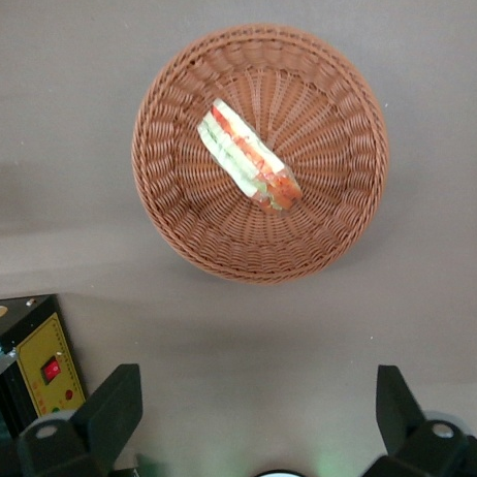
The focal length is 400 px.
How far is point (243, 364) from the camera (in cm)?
60.7
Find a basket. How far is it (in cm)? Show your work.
Pixel: (311, 105)
Endpoints: (169, 63), (350, 245)
Apparent span = sqrt((350 - 169)^2 + (245 - 63)^2) = 257 px
Actual span: about 28.6 cm
Depth = focal length * actual span / apparent span = 400 * 28.6 / 257 = 44.5 cm
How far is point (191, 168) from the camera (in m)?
0.50
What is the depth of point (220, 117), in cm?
44.8
